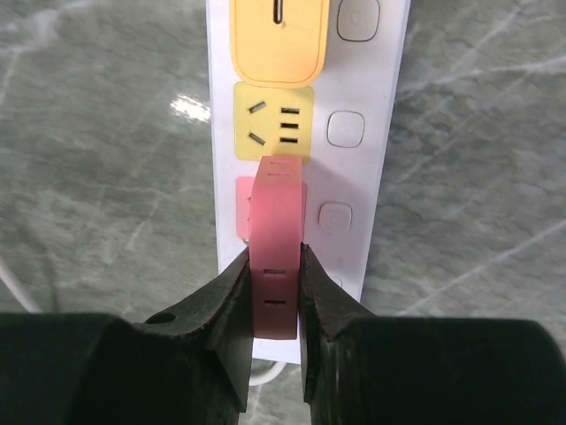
1. Which is more close to camera, pixel (482, 21) or pixel (278, 206)?
Pixel (278, 206) is closest.
2. Say the depth of the pink plug at pixel (276, 239).
I'd say 0.112 m.
3. So how far away from us is pixel (165, 300) in this picture?
It's roughly 0.242 m from the lens.
4. Seen from the camera, which is farther off, pixel (260, 212) or pixel (297, 310)?
Pixel (260, 212), I'd say.
